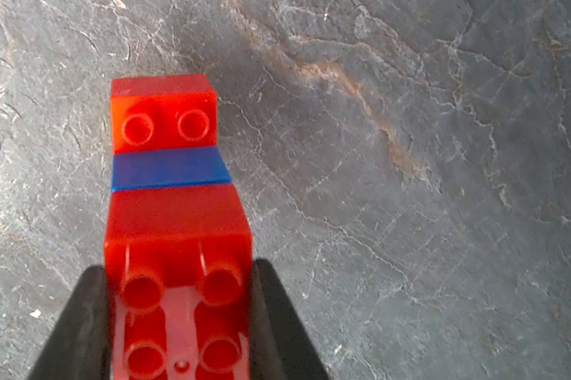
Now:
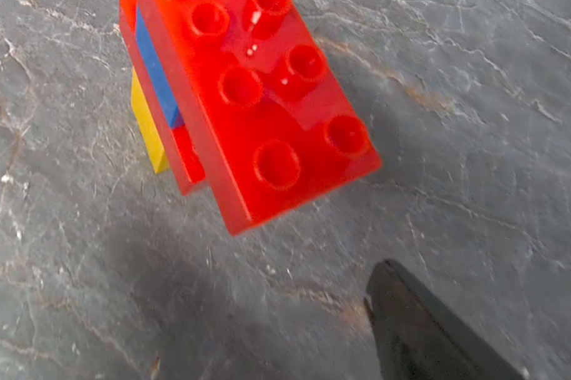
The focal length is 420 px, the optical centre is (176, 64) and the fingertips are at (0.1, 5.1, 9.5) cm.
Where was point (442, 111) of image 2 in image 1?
[409, 173]
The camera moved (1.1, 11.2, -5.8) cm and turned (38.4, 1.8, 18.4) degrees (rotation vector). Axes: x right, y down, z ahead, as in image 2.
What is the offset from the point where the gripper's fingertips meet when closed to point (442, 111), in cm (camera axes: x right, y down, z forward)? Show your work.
Match in image 1: (409, 173)
Lens distortion: small
Corrected for the turn = (409, 173) rotated by (-38.4, -1.8, -18.4) degrees = (583, 453)
Disparity in y = 453 − 111 = 342 px
Pixels from centre = 453 − 64 = 389 px
Depth = (focal length × move down − pixels from centre × move ahead) ÷ disparity = (420 × 11.2 − 389 × (-5.8)) ÷ 342 = (4704 − (-2256.2)) ÷ 342 = 6960.2 ÷ 342 = 20.4 cm
Right of the camera = (x − centre x) × depth ÷ focal length = (442 − 176) × 20.4 ÷ 420 = 12.9 cm
Down from the camera = (y − centre y) × depth ÷ focal length = (111 − 64) × 20.4 ÷ 420 = 2.3 cm
Offset = (right, down, depth) − fingertips = (12.9, 2.3, 20.4) − (0.1, 5.1, 9.5) = (12.8, -2.8, 10.9) cm
Between the fingers? no
